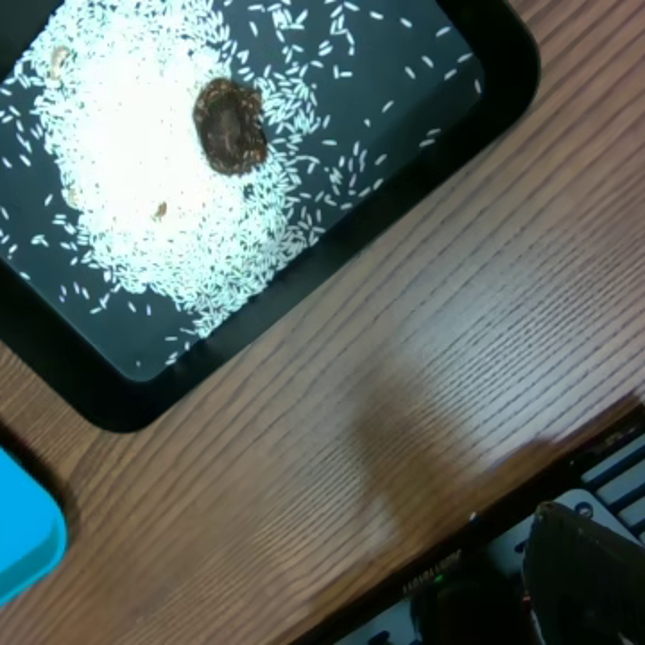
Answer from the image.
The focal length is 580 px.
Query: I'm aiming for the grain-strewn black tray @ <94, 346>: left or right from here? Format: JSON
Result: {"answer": "left"}
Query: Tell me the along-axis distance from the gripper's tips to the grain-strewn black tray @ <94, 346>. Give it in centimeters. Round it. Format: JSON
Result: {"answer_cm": 23}
